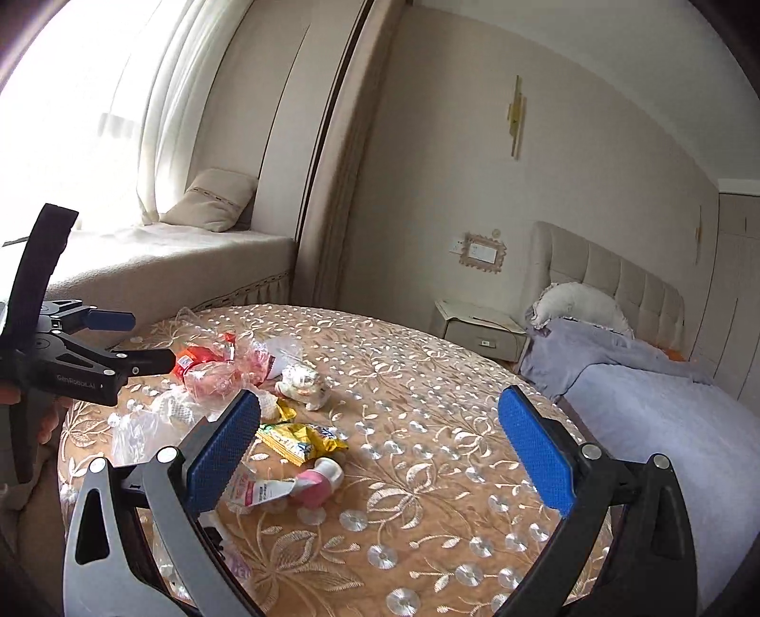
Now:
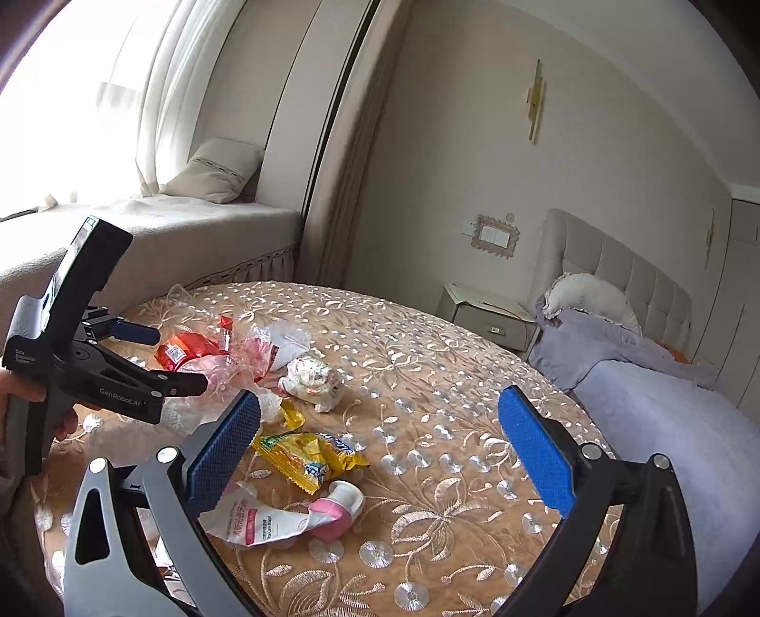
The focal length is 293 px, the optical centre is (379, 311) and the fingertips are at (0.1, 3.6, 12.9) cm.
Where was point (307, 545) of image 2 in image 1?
[295, 511]
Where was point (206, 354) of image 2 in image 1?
[210, 360]
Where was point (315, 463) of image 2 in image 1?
[302, 443]
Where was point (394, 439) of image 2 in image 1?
[373, 431]
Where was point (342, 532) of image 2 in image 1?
[325, 499]
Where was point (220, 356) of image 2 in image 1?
[223, 363]
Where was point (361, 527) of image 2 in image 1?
[342, 499]
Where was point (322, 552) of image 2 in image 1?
[307, 516]
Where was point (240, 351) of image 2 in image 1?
[243, 360]
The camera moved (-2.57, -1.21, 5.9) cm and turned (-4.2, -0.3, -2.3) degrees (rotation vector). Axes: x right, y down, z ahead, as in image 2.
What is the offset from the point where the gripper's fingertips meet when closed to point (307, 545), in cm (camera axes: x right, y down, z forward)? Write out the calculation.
In image 1: (295, 511)
Lens distortion: too large to triangulate
Depth ≈ 15.0 cm
Right of the camera ≈ -5.0 cm
Down from the camera ≈ 16.3 cm
From the fingertips = (right, down, depth) − fingertips = (-5.0, 16.3, 15.0) − (0.1, 3.6, 12.9) = (-5.1, 12.7, 2.1) cm
Would closing now pinch that exact spot? no
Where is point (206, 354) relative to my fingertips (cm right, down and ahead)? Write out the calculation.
In image 1: (210, 360)
Lens distortion: too large to triangulate
Depth ≈ 23.7 cm
Right of the camera ≈ -16.1 cm
Down from the camera ≈ 4.0 cm
From the fingertips = (right, down, depth) − fingertips = (-16.1, 4.0, 23.7) − (0.1, 3.6, 12.9) = (-16.2, 0.4, 10.8) cm
Would closing now pinch that exact spot? no
